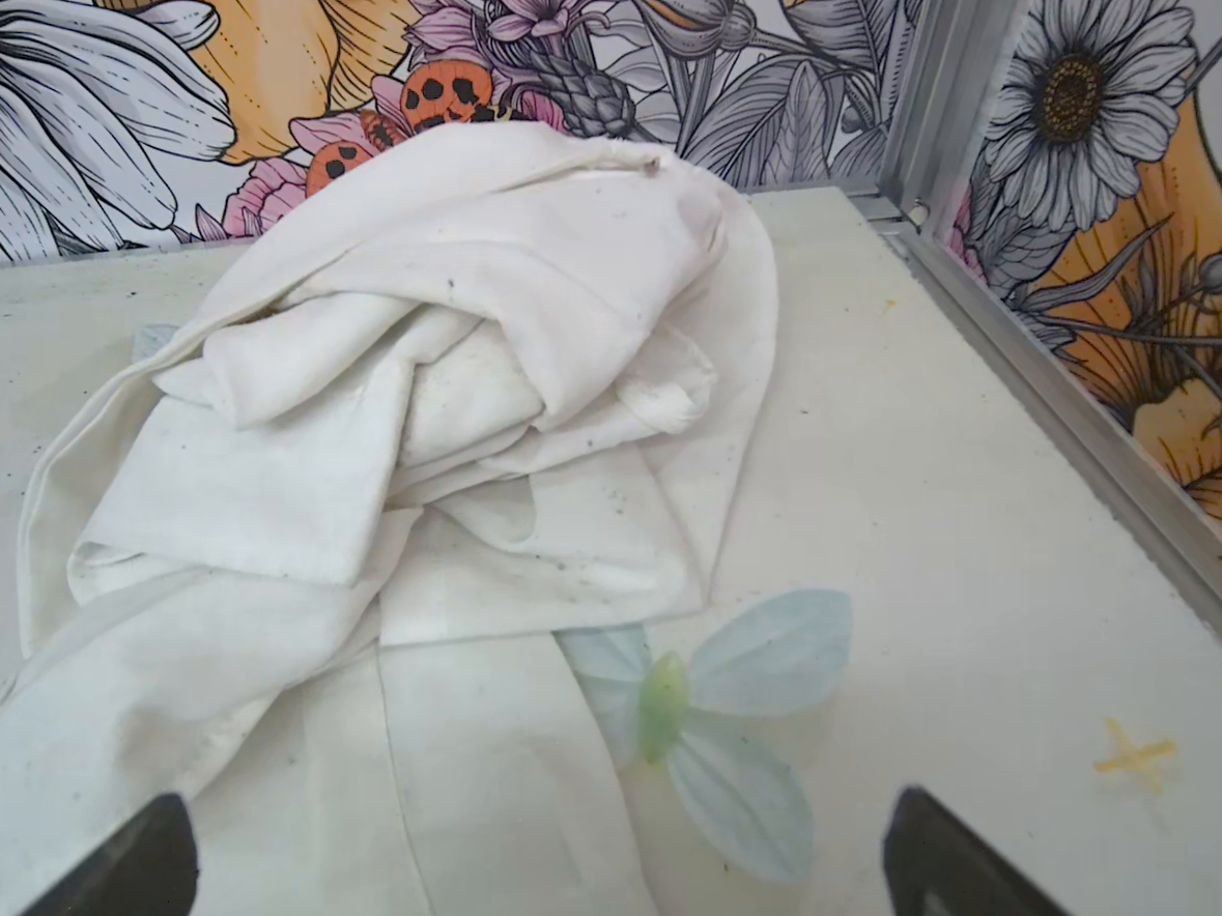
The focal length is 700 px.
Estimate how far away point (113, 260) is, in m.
0.401
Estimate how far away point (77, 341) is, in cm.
34.8
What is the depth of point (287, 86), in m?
0.395
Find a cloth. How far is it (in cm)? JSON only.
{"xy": [408, 467], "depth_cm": 18.8}
